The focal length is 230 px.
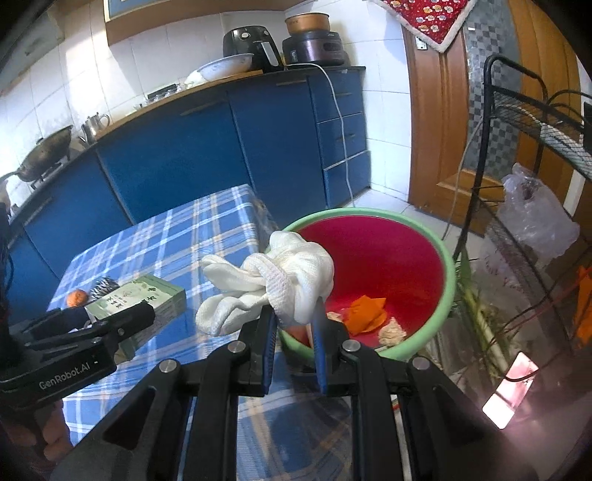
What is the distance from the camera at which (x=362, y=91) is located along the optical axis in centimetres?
99.3

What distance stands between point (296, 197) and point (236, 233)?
0.760 metres

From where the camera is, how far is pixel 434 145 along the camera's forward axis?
2.766 feet

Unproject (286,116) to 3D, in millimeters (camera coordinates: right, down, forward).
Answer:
(-29, -516, 813)

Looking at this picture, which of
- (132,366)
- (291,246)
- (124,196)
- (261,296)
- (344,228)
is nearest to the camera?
(261,296)

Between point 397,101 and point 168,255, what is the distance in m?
1.191

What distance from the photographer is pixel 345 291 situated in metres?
0.458

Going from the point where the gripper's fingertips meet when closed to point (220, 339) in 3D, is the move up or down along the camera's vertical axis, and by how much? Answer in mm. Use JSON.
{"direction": "down", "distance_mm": 54}

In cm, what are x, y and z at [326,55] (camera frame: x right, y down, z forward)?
(15.7, -89.4, 78.9)

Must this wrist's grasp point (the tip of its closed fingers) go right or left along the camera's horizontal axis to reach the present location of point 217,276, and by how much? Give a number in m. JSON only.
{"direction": "left", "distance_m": 0.038}

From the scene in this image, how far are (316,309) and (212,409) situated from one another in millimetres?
71

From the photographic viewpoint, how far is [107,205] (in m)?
0.535

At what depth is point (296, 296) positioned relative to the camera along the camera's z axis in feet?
0.359

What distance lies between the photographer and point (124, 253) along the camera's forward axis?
362 millimetres

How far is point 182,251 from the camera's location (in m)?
0.323

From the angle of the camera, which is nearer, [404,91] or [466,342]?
[466,342]

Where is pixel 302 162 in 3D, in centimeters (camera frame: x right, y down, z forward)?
(4.3, -37.1, 97.8)

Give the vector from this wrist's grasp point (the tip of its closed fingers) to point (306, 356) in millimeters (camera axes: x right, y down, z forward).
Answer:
(12, 74, 76)

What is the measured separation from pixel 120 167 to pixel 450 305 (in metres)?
0.820

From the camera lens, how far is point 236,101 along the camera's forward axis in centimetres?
66.4

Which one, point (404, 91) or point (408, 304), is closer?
point (408, 304)

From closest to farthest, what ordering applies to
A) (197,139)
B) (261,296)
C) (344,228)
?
(261,296) < (344,228) < (197,139)

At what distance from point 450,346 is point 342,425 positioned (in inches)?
19.99

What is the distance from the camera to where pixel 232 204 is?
0.397 m

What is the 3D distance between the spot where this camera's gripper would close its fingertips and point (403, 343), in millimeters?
126

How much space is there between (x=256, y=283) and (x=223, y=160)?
74.8 centimetres

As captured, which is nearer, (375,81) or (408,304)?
(408,304)
